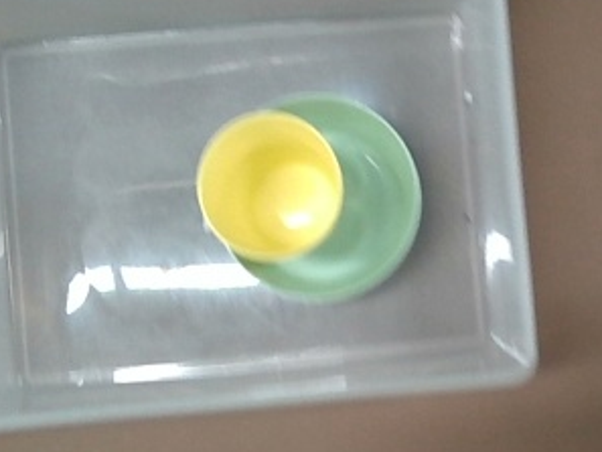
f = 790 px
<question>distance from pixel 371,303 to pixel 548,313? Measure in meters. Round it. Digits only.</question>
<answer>0.11</answer>
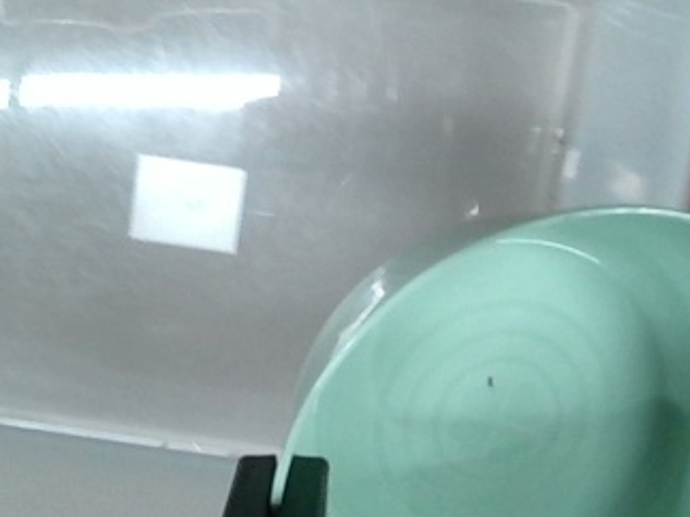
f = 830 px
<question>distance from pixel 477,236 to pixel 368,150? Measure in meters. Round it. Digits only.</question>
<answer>0.19</answer>
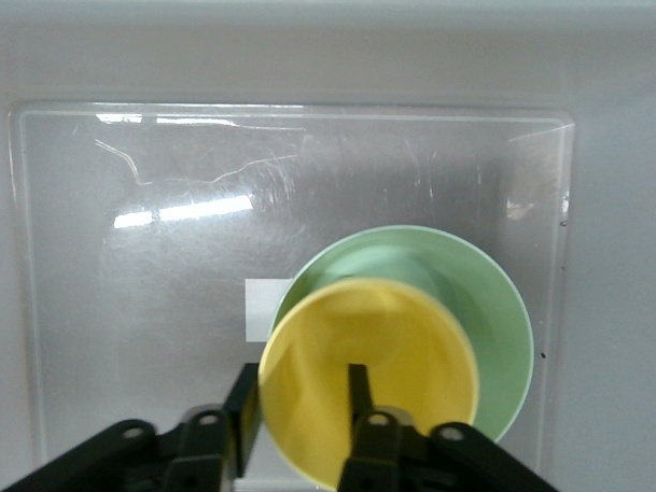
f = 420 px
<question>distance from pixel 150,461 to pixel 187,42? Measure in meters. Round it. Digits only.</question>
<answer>0.13</answer>
